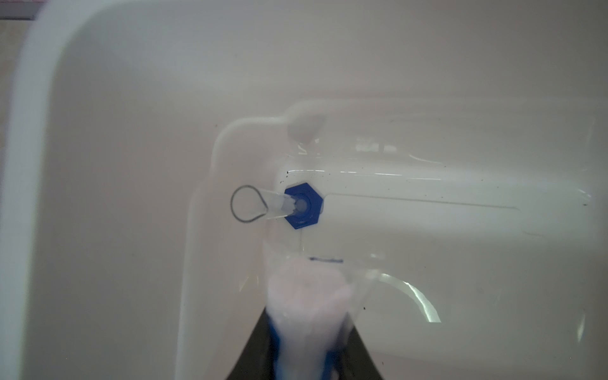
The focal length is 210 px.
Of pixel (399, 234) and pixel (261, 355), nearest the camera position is pixel (261, 355).
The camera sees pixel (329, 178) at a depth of 208 mm.
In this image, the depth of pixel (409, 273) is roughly 197 mm.
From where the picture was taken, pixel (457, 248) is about 191 mm away.
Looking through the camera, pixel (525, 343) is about 182 mm away.
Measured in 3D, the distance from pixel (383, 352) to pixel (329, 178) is 161 mm.
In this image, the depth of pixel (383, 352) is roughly 198 mm.
